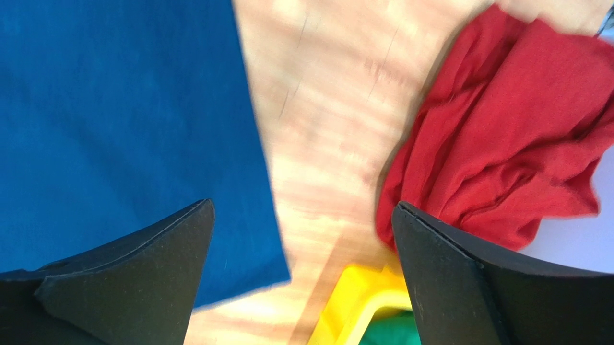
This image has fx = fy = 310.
Prompt: As pictured, is the yellow bin seen at <370, 297> to the left or the right of the gripper fingers?
[1] left
[2] right
Response: 2

Prompt: To bring the yellow bin seen at <370, 297> to the lighter blue cloth seen at <131, 142>, is the motion to the right or to the left in the image?
[1] right
[2] left
Response: 2

Prompt: If the robot picked up the yellow bin seen at <370, 297>, which way would it have to carry it in the image to reach the lighter blue cloth seen at <131, 142>, down or up?
[1] up
[2] down
Response: 1

Prompt: Does a forward translation of 3.5 cm carry the gripper's fingertips past the point level with the lighter blue cloth seen at <131, 142>?
[1] No
[2] Yes
Response: 1

